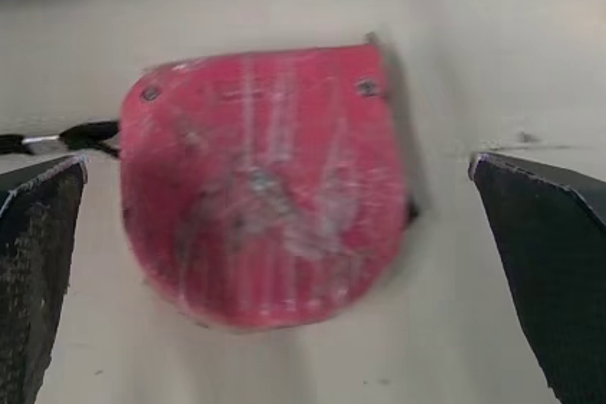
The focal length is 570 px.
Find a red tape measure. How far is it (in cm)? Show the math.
Location: (262, 180)
Edges: (121, 206), (404, 173)
Size in the image = √((404 - 121)² + (206 - 173)²) = 285 px
Real size ≈ 6.1 cm
Distance = focal length × real size / size in the image = 570 × 6.1 / 285 = 12.2 cm
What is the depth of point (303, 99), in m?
0.126
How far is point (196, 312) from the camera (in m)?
0.112
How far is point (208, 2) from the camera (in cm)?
15.3
